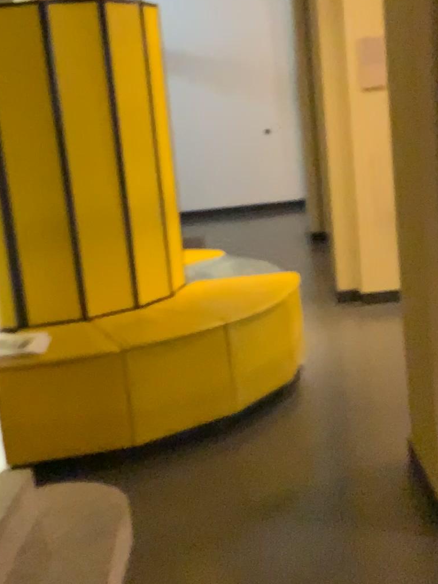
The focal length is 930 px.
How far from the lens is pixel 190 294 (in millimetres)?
4382

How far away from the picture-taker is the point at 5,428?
3.65 metres

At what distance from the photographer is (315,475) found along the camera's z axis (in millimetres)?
3558

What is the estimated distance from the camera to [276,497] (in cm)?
340

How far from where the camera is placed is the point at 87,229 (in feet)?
14.0

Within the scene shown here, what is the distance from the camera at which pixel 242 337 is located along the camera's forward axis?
4.13 m

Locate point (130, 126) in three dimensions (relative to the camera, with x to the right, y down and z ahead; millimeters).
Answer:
(-421, -784, 4371)

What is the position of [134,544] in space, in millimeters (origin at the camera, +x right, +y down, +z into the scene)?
(-285, 851, 3136)

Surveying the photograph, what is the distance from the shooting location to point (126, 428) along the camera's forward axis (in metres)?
3.80

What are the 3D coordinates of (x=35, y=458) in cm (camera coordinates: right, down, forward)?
(-74, 67, 370)

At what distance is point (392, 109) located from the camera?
301cm

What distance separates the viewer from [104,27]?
425 cm

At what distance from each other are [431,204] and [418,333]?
0.44 metres
